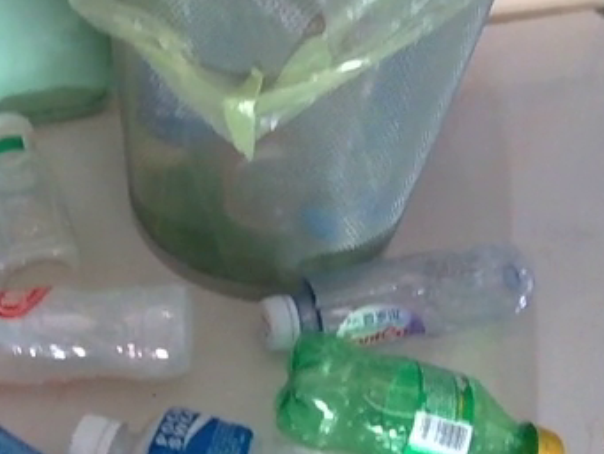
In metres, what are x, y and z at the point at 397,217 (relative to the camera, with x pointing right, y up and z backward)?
(0.065, 0.008, -0.488)

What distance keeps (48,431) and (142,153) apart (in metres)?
0.175

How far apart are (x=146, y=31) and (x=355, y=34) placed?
103mm

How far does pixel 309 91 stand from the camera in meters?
0.330

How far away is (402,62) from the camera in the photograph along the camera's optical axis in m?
0.345

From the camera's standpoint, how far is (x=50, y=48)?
527mm

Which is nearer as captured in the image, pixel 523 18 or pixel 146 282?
pixel 146 282

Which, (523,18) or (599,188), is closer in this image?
(599,188)

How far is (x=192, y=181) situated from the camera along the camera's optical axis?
420 mm

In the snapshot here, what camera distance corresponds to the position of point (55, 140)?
0.568 meters

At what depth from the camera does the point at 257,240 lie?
17.25 inches

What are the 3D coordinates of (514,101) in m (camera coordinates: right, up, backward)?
(0.213, 0.127, -0.709)

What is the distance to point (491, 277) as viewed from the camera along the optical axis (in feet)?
1.576

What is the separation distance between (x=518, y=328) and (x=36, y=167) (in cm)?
35.7

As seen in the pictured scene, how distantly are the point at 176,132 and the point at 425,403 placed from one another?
20.4 cm

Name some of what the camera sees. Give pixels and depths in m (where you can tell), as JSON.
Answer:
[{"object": "small green-capped bottle", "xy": [18, 197], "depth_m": 0.451}, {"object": "clear white-capped bottle", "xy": [399, 295]}, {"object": "red-capped clear bottle", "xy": [18, 337]}, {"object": "yellow-capped green bottle", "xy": [408, 412], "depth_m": 0.384}]

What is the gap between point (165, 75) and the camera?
1.142 feet

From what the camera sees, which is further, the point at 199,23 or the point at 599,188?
the point at 599,188
